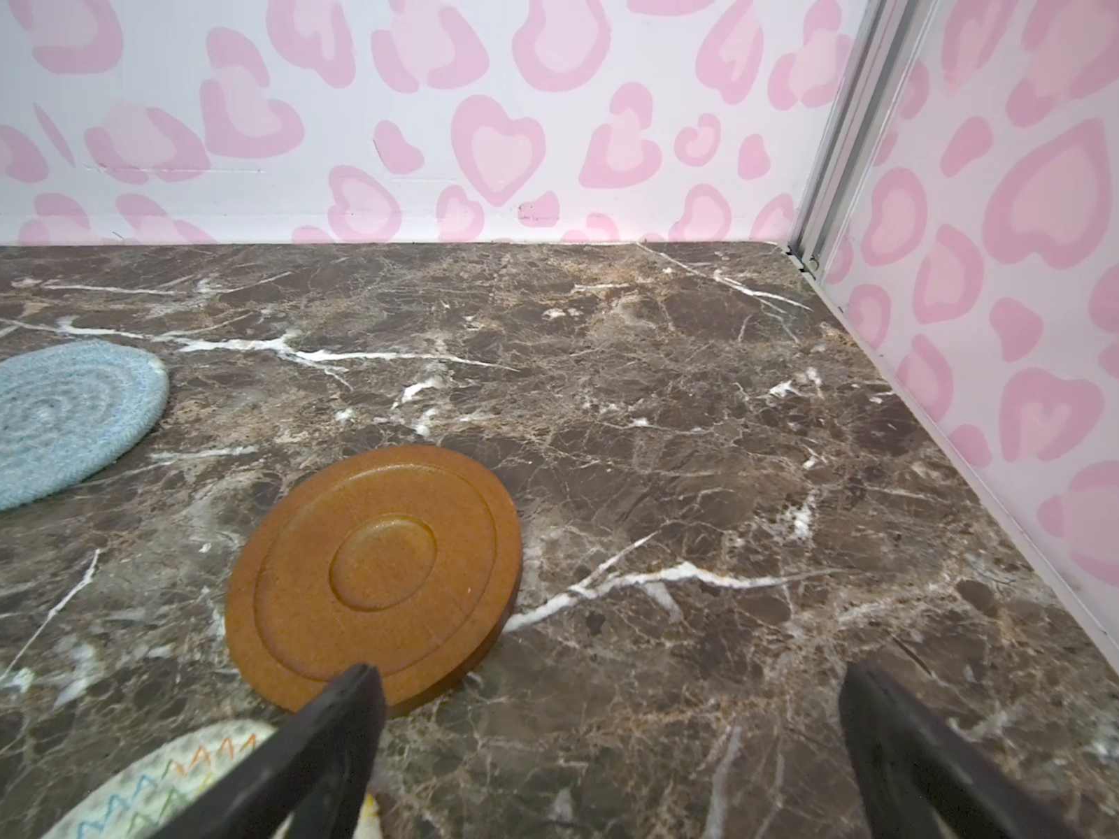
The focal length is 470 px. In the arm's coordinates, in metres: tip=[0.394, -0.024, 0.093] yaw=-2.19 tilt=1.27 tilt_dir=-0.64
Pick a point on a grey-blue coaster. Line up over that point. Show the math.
Grey-blue coaster: at (51, 412)
Spot straight below the gripper: (590, 785)
Error right in the image ≈ -0.267 m
Error up in the image ≈ 0.138 m
Image right, in the arm's axes = (cos(yaw), sin(yaw)) = (cos(-2.19), sin(-2.19)) = (-0.580, -0.814)
Image up, in the arm's axes = (-sin(yaw), cos(yaw)) = (0.814, -0.580)
Move = error right × image right + error up × image up = -0.267 × (-0.580, -0.814) + 0.138 × (0.814, -0.580) = (0.267, 0.137) m
New position = tip + move = (0.394, -0.024) + (0.267, 0.137) = (0.661, 0.113) m
Length of the move = √(0.267² + 0.137²) = 0.300 m
Lined up to begin with (within 0.02 m)? 0.300 ≥ 0.02, so no
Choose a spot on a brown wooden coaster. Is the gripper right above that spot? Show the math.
Brown wooden coaster: at (378, 566)
Spot straight below the gripper: (590, 785)
Error right in the image ≈ -0.087 m
Error up in the image ≈ 0.065 m
Image right, in the arm's axes = (cos(yaw), sin(yaw)) = (cos(-2.19), sin(-2.19)) = (-0.580, -0.814)
Image up, in the arm's axes = (-sin(yaw), cos(yaw)) = (0.814, -0.580)
Move = error right × image right + error up × image up = -0.087 × (-0.580, -0.814) + 0.065 × (0.814, -0.580) = (0.103, 0.033) m
New position = tip + move = (0.394, -0.024) + (0.103, 0.033) = (0.497, 0.009) m
Length of the move = √(0.103² + 0.033²) = 0.108 m
Lined up (within 0.02 m)? 0.108 ≥ 0.02, so no
